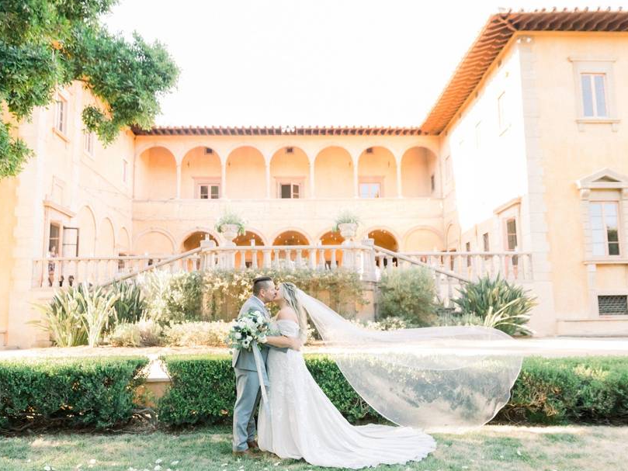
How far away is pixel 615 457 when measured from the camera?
4802mm

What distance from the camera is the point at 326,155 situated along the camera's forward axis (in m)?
25.2

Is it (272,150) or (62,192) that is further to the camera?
(272,150)

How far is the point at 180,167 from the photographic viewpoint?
75.4ft

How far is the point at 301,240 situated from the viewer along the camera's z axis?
80.9ft

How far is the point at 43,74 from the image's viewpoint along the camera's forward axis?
256 inches

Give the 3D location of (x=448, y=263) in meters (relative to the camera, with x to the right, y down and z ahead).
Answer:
(3.61, 0.75, 14.40)

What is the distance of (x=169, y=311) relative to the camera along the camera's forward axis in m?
11.8

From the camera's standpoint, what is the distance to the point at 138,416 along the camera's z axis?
6.12 meters

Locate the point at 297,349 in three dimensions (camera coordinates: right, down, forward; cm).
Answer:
(-15, 105, 486)

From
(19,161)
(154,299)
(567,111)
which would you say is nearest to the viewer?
(19,161)

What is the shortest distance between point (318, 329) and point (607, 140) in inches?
492

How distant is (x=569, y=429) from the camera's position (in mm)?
5766

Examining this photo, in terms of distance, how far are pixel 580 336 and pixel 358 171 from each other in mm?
13602

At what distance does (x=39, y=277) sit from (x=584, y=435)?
12.4m

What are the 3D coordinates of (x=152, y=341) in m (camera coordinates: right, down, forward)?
(-3.28, 2.15, 10.64)

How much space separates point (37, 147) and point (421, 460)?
12514mm

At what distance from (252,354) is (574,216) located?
39.8 feet

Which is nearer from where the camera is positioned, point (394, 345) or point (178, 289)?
point (394, 345)

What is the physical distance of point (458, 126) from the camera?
20744mm

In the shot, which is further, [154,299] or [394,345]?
[154,299]

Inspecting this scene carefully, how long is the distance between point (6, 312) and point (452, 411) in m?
11.7

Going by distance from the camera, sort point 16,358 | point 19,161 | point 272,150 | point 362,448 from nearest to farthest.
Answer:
1. point 362,448
2. point 16,358
3. point 19,161
4. point 272,150
